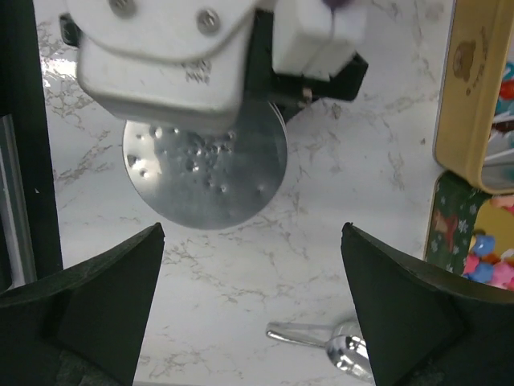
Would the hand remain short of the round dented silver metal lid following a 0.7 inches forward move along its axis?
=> Yes.
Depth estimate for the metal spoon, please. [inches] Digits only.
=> 13.0
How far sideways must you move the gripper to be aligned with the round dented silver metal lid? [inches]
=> left: 0.9
